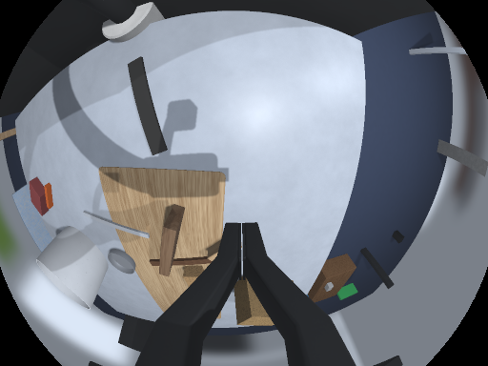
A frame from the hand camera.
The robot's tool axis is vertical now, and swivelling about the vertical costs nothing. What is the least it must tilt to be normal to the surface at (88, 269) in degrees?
approximately 88°
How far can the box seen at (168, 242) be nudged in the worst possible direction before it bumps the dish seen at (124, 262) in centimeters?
approximately 10.9 centimeters
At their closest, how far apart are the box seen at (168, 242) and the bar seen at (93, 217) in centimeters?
approximately 3.8 centimeters
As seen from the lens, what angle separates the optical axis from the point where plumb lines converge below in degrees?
approximately 25°
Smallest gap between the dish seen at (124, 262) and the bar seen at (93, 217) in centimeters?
approximately 7.4 centimeters
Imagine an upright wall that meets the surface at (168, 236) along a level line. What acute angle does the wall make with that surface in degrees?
approximately 90°
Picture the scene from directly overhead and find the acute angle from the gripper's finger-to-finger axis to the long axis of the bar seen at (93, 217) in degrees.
approximately 15°
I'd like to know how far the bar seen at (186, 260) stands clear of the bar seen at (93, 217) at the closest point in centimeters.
approximately 6.5 centimeters
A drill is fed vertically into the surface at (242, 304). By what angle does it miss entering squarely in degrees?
approximately 90°
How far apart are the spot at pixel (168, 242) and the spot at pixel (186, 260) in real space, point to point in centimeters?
approximately 11.5 centimeters
